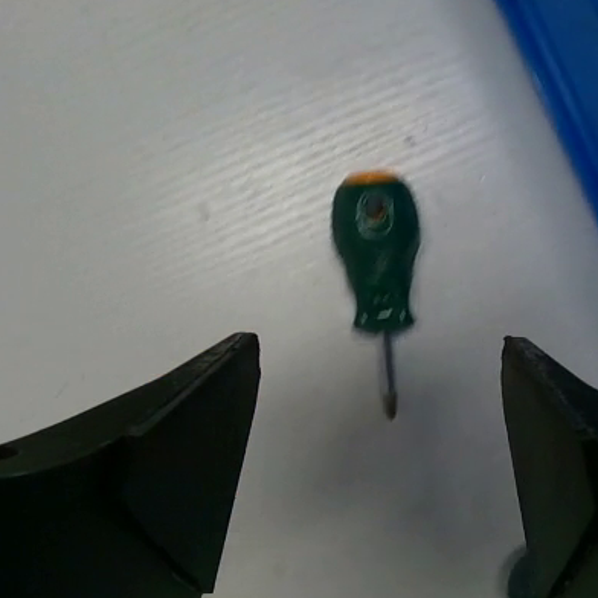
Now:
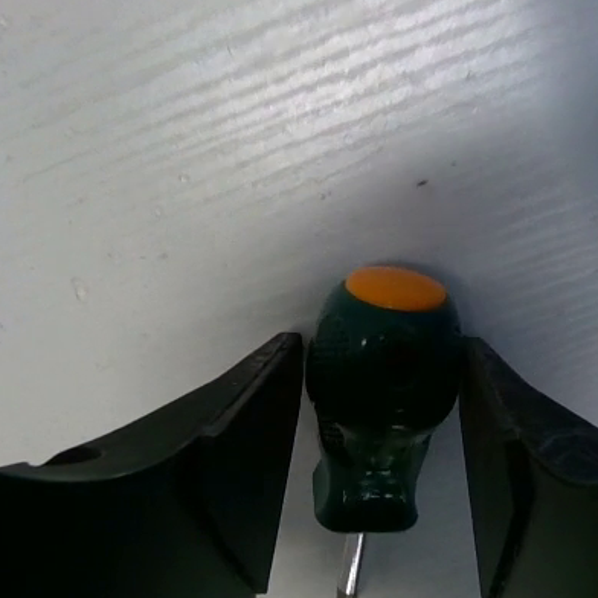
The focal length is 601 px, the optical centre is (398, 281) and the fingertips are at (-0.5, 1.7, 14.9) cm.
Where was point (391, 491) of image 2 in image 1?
[394, 307]
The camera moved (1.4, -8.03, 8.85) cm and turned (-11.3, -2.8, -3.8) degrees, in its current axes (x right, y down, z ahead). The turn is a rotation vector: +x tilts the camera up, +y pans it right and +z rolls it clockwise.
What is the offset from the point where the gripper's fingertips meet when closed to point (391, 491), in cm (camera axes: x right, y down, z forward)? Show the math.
Same point in image 1: (394, 307)
Lens distortion: small
Corrected for the turn = (394, 307) rotated by (11.3, 2.8, 3.8) degrees = (426, 188)
Parallax in y = 188 - 491 = -303 px
Pixels from centre = 188 - 281 = -93 px
Depth = (focal length × move down - pixels from centre × move ahead) / parallax = (601 × (-8.03) - (-93) × 8.85) / (-303) = (-4826.03 - (-823.05)) / (-303) = -4002.98 / (-303) = 13.2 cm
Right of the camera = (x - centre x) × depth / focal length = (391 - 398) × 13.2 / 601 = -0.2 cm
Down from the camera = (y - centre y) × depth / focal length = (491 - 281) × 13.2 / 601 = 4.6 cm
Offset = (right, down, depth) - fingertips = (-0.2, 4.6, 13.2) - (-0.5, 1.7, 14.9) = (0.3, 2.9, -1.7) cm
Between the fingers? maybe
